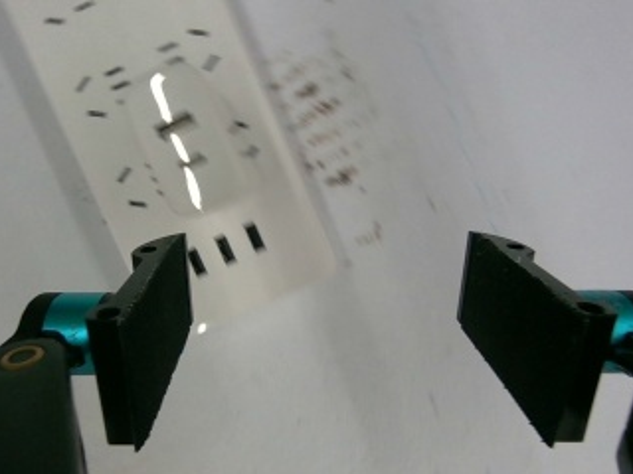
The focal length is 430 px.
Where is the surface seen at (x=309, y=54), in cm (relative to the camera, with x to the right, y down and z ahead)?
(-0.4, -8.9, 20.9)

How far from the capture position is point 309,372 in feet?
0.736

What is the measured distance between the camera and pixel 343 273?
0.725ft

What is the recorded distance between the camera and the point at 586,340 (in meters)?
0.071

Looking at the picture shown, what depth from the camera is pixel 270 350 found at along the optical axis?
0.221 m

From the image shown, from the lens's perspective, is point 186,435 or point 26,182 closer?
point 26,182

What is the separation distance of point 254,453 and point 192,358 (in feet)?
0.200

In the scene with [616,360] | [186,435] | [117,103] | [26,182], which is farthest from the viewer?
[186,435]

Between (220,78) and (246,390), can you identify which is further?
(246,390)

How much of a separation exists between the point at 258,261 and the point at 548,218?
0.489 ft

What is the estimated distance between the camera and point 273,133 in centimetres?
18.4

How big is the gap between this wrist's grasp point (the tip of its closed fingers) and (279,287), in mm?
79

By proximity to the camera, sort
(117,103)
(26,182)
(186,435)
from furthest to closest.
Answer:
(186,435) → (26,182) → (117,103)

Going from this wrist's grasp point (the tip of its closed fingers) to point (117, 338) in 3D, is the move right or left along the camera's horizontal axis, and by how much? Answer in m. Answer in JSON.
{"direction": "left", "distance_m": 0.030}

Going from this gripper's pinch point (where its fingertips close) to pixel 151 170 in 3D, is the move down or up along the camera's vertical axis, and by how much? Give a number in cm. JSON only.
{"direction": "up", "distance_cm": 3.5}

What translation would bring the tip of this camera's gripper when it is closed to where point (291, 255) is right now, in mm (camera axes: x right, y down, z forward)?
(-10, 2, 75)

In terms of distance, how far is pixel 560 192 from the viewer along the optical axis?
22.6 centimetres

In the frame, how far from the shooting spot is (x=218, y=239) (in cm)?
18.5

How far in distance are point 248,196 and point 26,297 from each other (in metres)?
0.130

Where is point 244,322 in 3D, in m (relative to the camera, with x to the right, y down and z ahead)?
(-0.037, 0.044, 0.219)

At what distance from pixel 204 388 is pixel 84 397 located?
0.064 meters

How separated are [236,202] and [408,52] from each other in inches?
4.46

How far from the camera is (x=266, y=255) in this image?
0.187 meters

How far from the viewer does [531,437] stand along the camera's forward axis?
23.8 centimetres

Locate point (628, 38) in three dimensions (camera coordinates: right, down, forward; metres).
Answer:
(0.150, -0.097, 0.221)

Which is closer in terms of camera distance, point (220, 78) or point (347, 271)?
point (220, 78)
